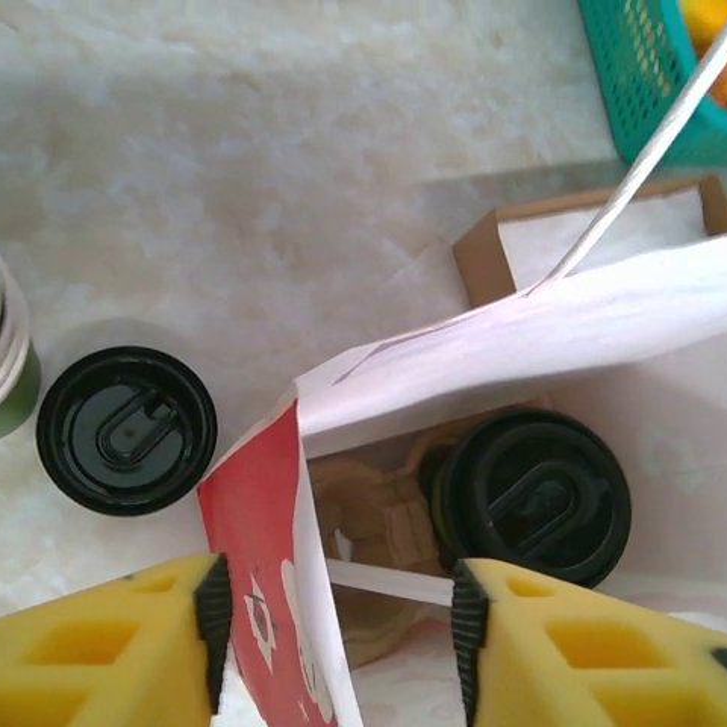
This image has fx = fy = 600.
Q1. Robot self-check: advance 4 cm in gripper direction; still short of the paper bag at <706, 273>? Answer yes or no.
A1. yes

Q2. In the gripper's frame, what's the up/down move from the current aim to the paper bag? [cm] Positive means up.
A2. 2.3

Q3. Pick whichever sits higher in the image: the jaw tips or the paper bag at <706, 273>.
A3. the paper bag at <706, 273>

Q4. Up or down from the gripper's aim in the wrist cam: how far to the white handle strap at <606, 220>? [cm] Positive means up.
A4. 4.9

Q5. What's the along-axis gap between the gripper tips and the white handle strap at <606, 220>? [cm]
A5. 4.0

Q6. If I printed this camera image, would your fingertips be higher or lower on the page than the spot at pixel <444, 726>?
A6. higher

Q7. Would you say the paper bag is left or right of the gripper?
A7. right

